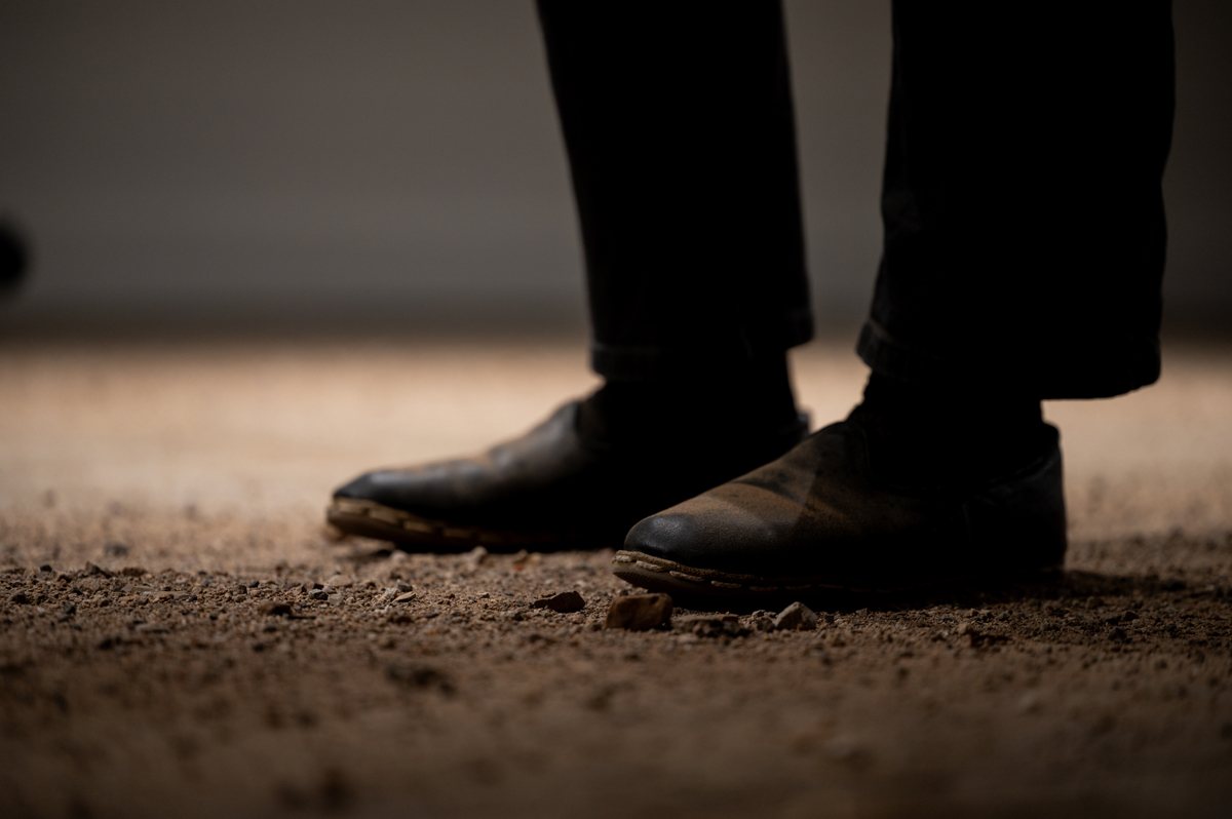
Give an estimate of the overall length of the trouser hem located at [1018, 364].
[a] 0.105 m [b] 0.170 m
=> [b] 0.170 m
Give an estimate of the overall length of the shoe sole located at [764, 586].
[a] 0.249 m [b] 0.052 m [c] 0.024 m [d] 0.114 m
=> [a] 0.249 m
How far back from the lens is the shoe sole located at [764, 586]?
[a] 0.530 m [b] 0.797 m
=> [b] 0.797 m
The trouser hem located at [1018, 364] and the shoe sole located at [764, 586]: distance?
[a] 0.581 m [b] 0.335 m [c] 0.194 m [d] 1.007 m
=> [c] 0.194 m
